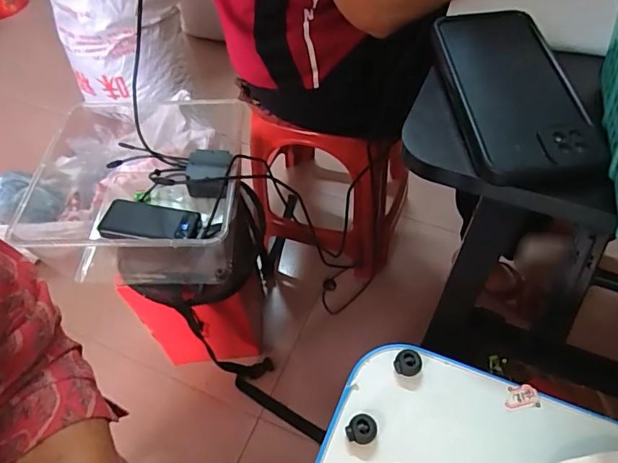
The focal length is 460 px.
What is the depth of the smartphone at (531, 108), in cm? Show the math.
Edge pixels: (490, 12), (548, 181)
Actual size across the line of sight ≈ 12.8 cm
Size in pixels = √((548 - 490)² + (181 - 12)²) = 179 px
Distance from the camera = focal length × actual size / size in pixels = 460 × 12.8 / 179 = 32.9 cm
